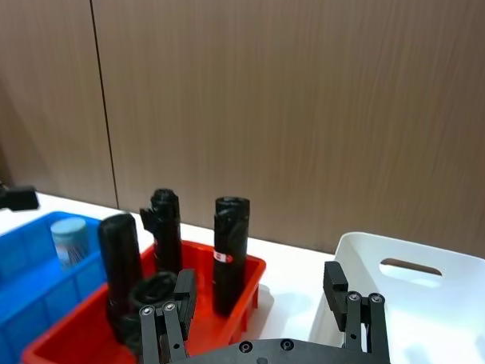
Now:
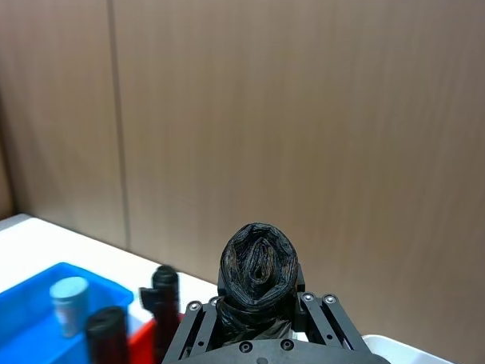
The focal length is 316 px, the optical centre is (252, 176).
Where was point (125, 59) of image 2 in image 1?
[106, 13]
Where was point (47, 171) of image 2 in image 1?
[28, 138]
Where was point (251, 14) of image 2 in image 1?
out of view
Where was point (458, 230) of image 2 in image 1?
[420, 143]
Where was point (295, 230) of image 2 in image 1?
[278, 163]
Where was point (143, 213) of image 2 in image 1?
[131, 168]
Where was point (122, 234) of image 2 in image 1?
[111, 194]
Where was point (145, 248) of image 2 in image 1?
[134, 204]
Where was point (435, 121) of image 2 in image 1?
[396, 44]
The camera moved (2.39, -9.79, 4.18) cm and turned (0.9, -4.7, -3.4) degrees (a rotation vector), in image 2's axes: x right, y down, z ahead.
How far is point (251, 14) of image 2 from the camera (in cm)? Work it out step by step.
In image 1: out of view, so can't triangulate
Estimated depth ≈ 44.7 cm
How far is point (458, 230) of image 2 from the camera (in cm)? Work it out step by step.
In image 1: (420, 143)
Lens distortion: small
With the camera's turn undone = (420, 143) rotated by (-0.9, 4.7, 3.4) degrees = (456, 158)
Parallax in y = 158 - 230 = -72 px
Pixels from centre = 158 - 176 = -18 px
Depth = (focal length × move down - pixels from centre × move ahead) / parallax = (316 × (-9.79) - (-18) × 4.18) / (-72) = (-3093.64 - (-75.24)) / (-72) = -3018.4 / (-72) = 41.9 cm
